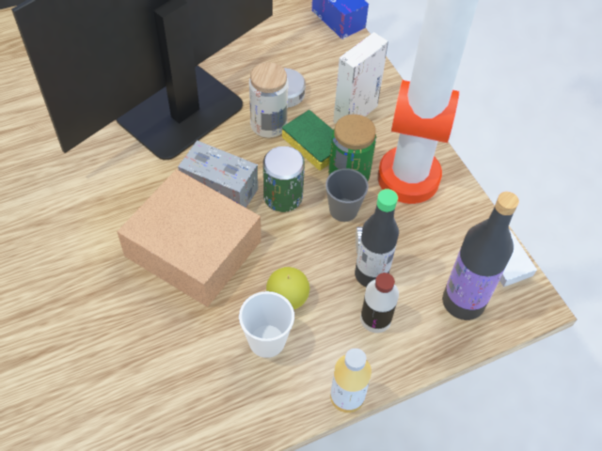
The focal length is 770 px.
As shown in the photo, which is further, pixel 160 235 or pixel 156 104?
pixel 156 104

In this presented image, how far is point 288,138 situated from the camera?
1500 mm

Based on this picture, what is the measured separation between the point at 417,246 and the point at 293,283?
0.865ft

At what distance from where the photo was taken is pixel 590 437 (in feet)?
6.296

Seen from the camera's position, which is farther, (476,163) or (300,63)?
(476,163)

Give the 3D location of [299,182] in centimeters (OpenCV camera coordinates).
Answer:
(-0.3, -7.6, 136.3)

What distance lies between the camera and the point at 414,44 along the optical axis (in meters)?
2.686

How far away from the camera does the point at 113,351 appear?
1256mm

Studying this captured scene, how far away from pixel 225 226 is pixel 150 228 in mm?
125

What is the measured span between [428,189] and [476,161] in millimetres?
1042

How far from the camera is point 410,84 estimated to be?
1.242m

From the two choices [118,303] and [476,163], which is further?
[476,163]

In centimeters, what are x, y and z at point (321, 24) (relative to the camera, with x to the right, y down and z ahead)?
(4.5, -44.8, 170.7)

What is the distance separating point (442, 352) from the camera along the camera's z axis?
4.179 feet

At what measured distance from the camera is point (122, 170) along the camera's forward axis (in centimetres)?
146.4

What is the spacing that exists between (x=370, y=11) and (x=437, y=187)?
4.946 ft

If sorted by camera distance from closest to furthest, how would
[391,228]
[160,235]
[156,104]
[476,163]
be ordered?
[391,228]
[160,235]
[156,104]
[476,163]

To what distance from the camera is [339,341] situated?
127.9cm

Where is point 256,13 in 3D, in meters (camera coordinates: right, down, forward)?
(-0.090, -0.425, 1.533)

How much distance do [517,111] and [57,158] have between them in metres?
1.602

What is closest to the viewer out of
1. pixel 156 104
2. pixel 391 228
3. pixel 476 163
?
pixel 391 228

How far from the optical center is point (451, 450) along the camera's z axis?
1.890 m

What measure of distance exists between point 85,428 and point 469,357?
0.627 metres
